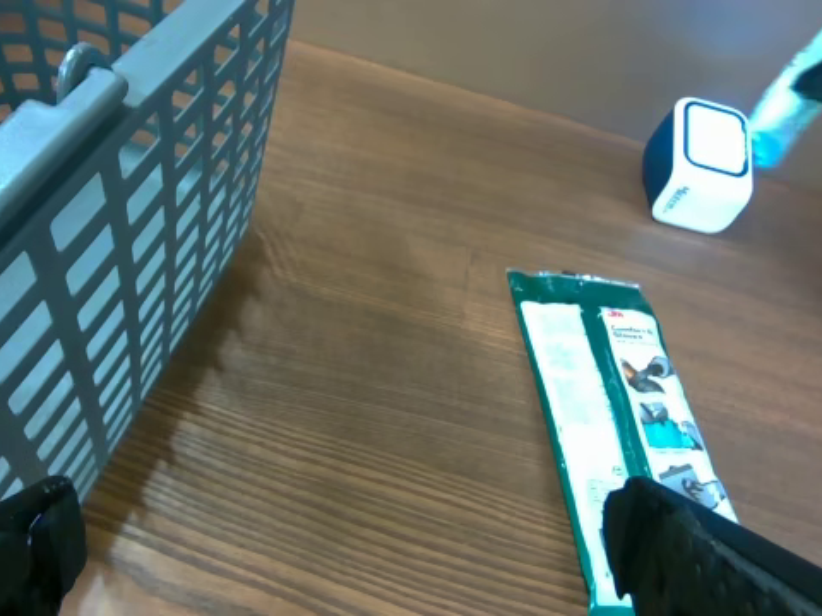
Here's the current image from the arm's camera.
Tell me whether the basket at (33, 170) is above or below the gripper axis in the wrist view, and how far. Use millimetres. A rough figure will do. 44mm up
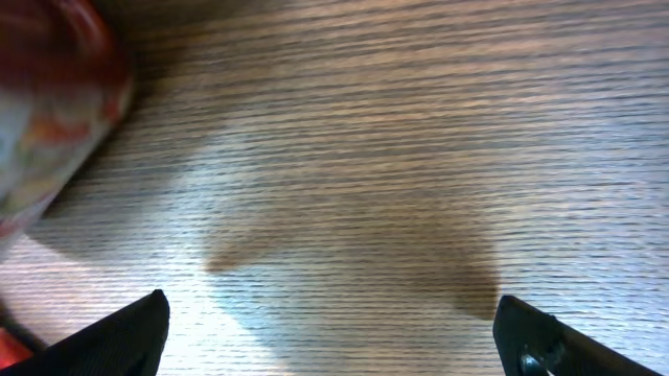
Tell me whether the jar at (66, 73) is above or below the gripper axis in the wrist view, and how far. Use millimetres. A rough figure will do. 63mm up
